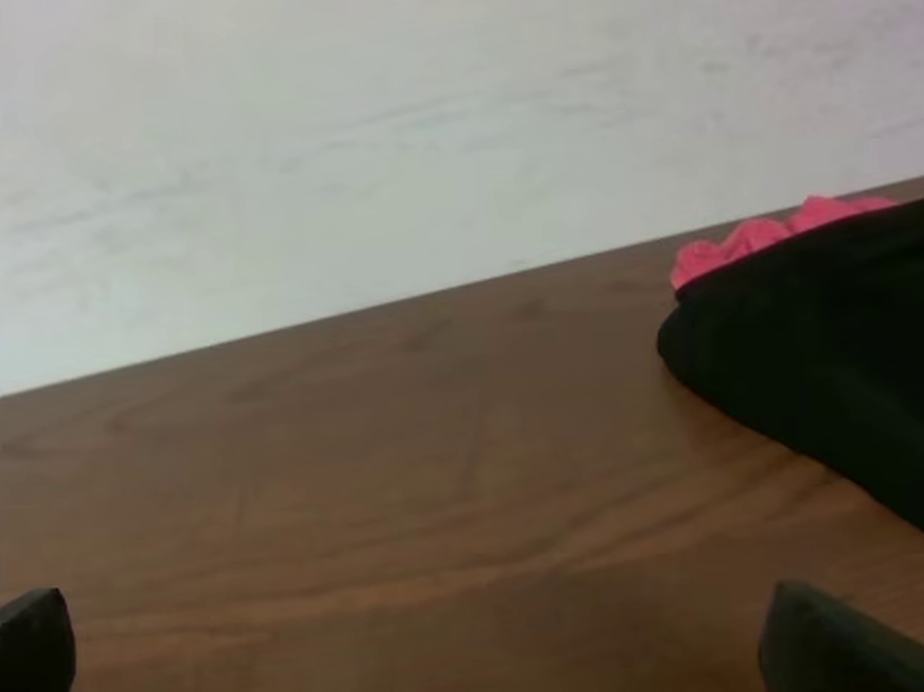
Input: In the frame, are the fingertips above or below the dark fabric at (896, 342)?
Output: below
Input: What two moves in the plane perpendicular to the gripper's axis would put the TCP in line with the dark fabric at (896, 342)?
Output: right 25.5 centimetres, then down 6.1 centimetres
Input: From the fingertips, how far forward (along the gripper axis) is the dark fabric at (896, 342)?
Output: 27.4 centimetres
